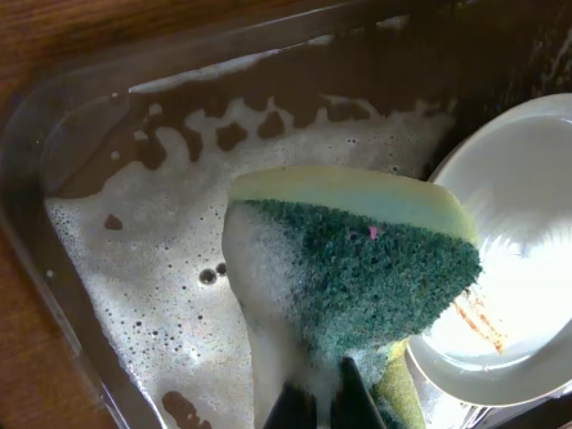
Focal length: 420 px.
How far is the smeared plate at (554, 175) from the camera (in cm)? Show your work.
Physical span ≈ 19.5 cm
Opposite edges: (522, 402), (563, 94)
Span in the image = √((563 - 522)² + (402 - 94)²) = 311 px
Depth = focal length · physical span / span in the image = 420 · 19.5 / 311 = 26.3 cm
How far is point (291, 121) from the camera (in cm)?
19.4
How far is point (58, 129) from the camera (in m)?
0.167
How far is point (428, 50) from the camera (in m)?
0.204
